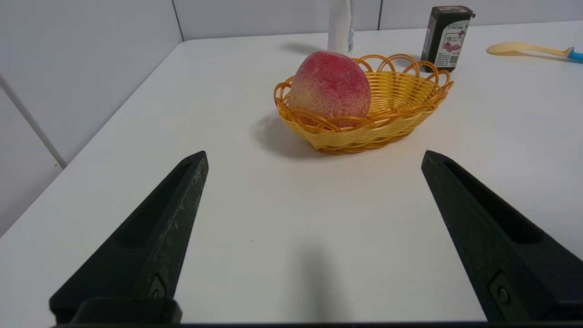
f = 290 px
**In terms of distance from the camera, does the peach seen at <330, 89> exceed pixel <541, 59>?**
no

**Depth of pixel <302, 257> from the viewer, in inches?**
~8.2 inches

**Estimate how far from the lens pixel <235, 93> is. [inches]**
~16.2 inches

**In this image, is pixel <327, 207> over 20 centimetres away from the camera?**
yes

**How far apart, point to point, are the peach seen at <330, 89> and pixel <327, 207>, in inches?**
~3.9 inches

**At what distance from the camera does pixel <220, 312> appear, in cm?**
~18.2 centimetres

